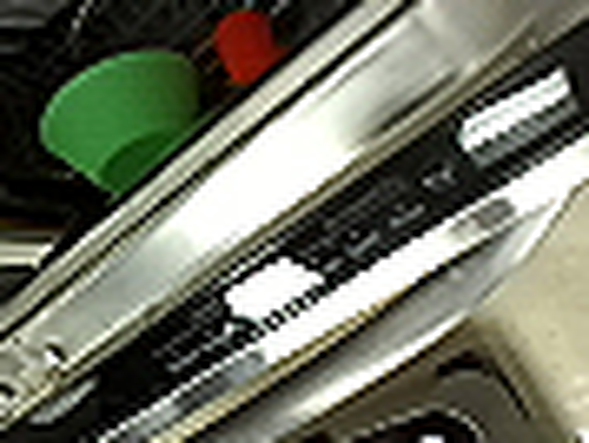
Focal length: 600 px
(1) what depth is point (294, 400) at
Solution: approx. 0.321 metres
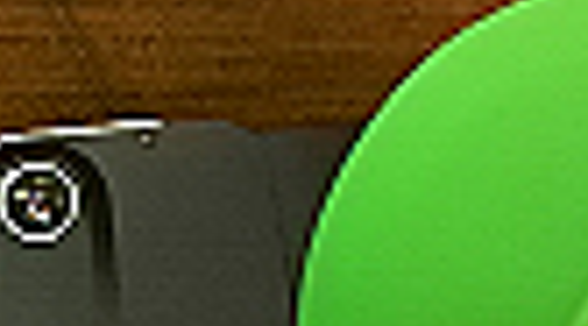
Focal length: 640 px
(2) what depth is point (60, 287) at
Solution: approx. 0.415 metres
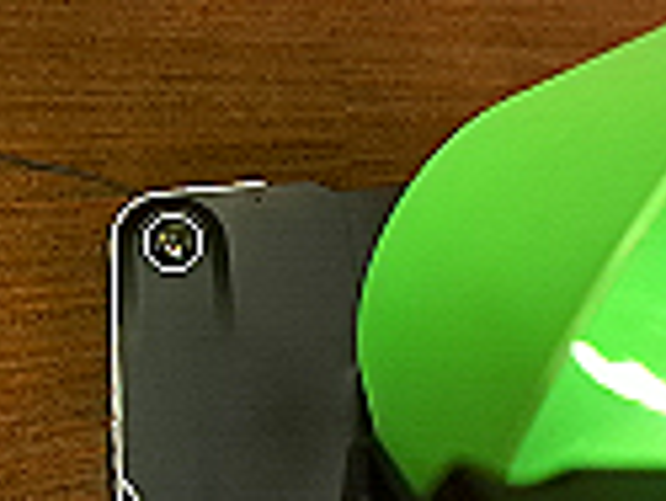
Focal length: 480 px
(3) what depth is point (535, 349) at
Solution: approx. 0.084 metres
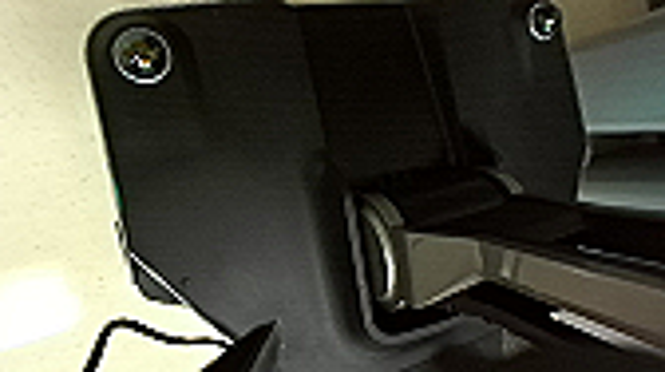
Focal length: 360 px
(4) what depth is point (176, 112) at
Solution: approx. 0.382 metres
